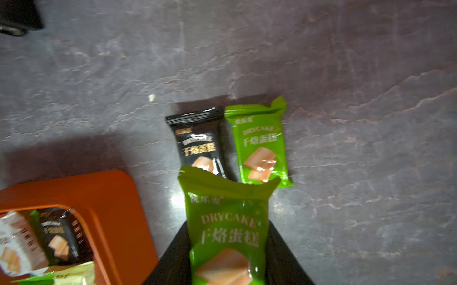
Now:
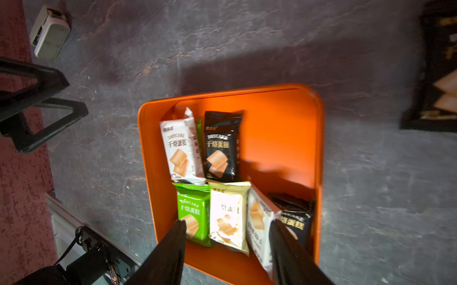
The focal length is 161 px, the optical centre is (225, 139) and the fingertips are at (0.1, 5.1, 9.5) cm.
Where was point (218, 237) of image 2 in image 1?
out of view
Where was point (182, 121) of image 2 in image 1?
[1, 219]
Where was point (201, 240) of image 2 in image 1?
out of view
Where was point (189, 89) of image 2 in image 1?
[19, 172]
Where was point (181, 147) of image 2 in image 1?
[8, 244]
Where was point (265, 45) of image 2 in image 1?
[79, 133]
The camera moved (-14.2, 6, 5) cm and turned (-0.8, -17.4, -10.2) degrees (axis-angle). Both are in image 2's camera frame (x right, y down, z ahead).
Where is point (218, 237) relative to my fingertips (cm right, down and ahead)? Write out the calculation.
In image 1: out of view, so can't triangulate
Depth by eye ≈ 19.7 cm
Right of the camera ≈ -0.8 cm
Down from the camera ≈ 11.2 cm
From the fingertips = (right, down, depth) − fingertips = (-0.8, 11.2, 19.7) − (0.1, 5.1, 9.5) = (-0.9, 6.1, 10.2) cm
Between the fingers? no
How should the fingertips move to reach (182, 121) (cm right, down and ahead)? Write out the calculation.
In image 1: (1, 219)
Lens distortion: small
With the camera's turn undone = (1, 219) rotated by (0.8, 17.4, 10.2) degrees = (98, 169)
Shift in x = 98 − 182 = -84 px
Pixels from centre = 98 − 225 = -127 px
Depth = (focal length × move right − pixels from centre × move ahead) ÷ shift = (161 × (-14.2) − (-127) × 5) ÷ (-84) = (-2286.2 − (-635)) ÷ (-84) = -1651.2 ÷ (-84) = 19.7 cm
Right of the camera = (x − centre x) × depth ÷ focal length = (182 − 225) × 19.7 ÷ 161 = -5.3 cm
Down from the camera = (y − centre y) × depth ÷ focal length = (121 − 139) × 19.7 ÷ 161 = -2.2 cm
From the fingertips = (right, down, depth) − fingertips = (-5.3, -2.2, 19.7) − (0.1, 5.1, 9.5) = (-5.4, -7.3, 10.2) cm
Between the fingers? no
